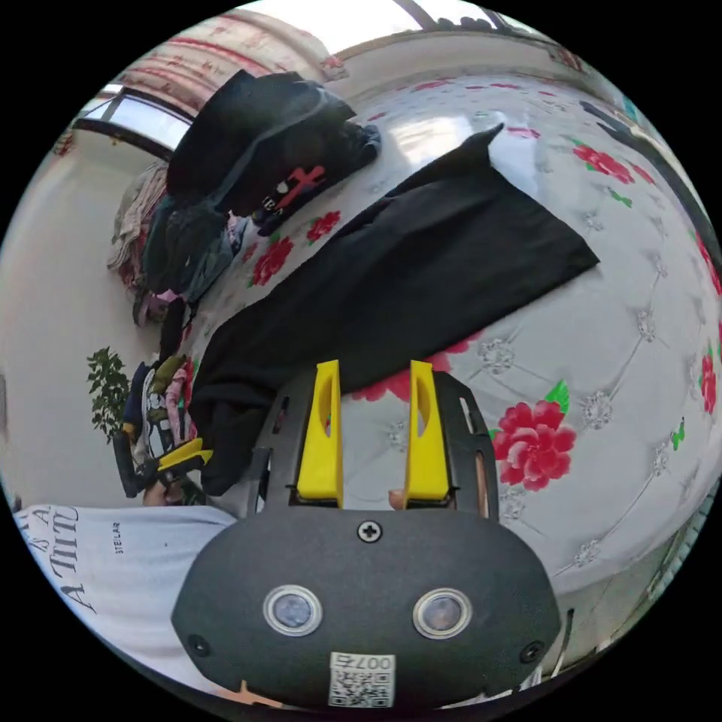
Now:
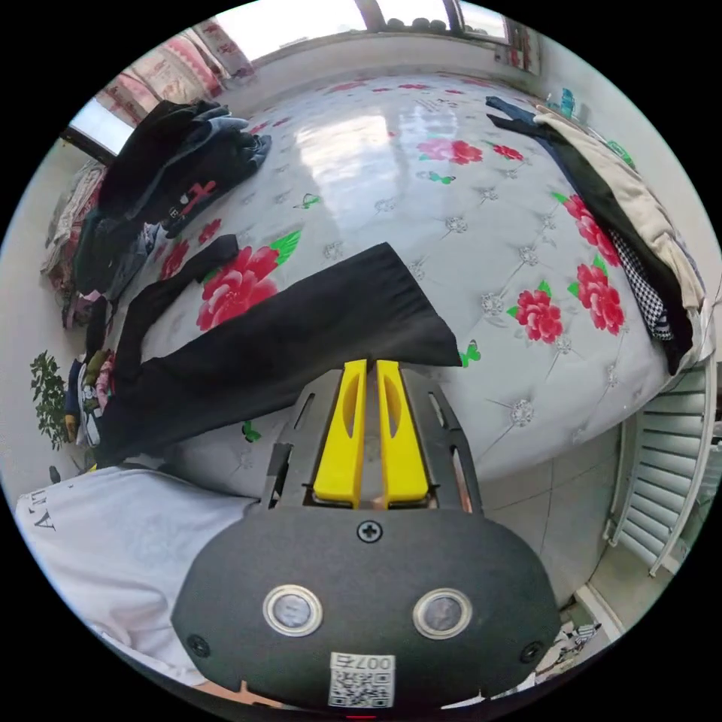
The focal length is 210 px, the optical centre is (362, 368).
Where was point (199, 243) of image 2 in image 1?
[309, 240]
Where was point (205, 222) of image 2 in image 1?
[315, 216]
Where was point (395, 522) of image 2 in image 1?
on the gripper
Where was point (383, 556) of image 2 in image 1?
on the gripper
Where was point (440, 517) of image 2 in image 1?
on the gripper
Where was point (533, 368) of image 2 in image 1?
out of view
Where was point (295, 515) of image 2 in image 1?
on the gripper
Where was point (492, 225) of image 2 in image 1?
out of view
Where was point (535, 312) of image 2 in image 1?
out of view
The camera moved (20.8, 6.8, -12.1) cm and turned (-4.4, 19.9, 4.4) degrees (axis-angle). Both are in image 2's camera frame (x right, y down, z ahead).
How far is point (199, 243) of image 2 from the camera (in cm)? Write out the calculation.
In image 1: (309, 240)
Lens distortion: too large to triangulate
Depth ≈ 43.4 cm
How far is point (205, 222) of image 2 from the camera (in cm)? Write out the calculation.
In image 1: (315, 216)
Lens distortion: too large to triangulate
Depth ≈ 44.7 cm
